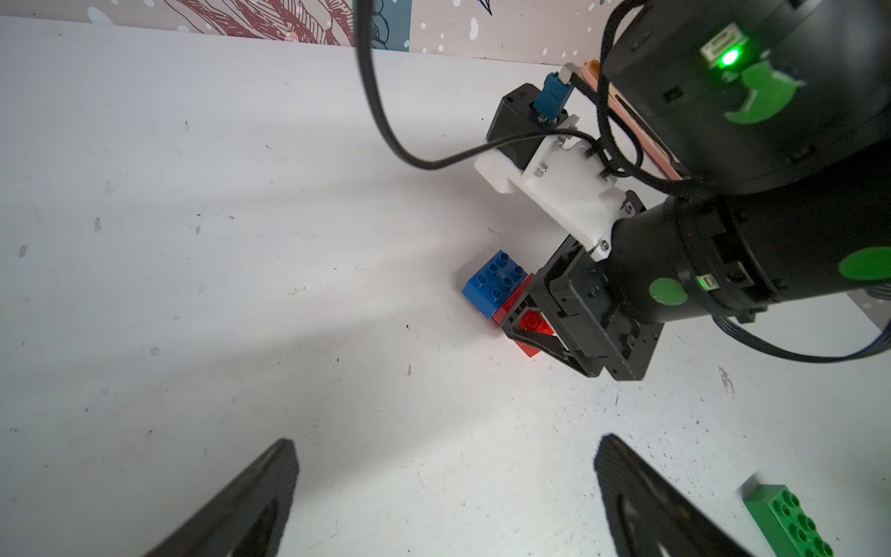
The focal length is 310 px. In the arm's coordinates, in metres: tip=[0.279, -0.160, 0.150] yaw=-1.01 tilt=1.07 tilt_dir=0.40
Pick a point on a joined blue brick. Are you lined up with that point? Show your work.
Joined blue brick: at (490, 287)
Where the gripper would land, going straight down: (386, 470)
Error right in the picture ≈ 0.073 m
Error up in the picture ≈ 0.126 m
Picture right, in the arm's axes = (cos(yaw), sin(yaw)) = (cos(-1.01), sin(-1.01)) = (0.532, -0.847)
Picture up, in the arm's axes = (-sin(yaw), cos(yaw)) = (0.847, 0.532)
Move = error right × picture right + error up × picture up = 0.073 × (0.532, -0.847) + 0.126 × (0.847, 0.532) = (0.146, 0.005) m
Target = tip + move = (0.279, -0.160) + (0.146, 0.005) = (0.425, -0.155) m
Length of the move = √(0.146² + 0.005²) = 0.146 m
Lined up (within 0.02 m)? 0.146 ≥ 0.02, so no
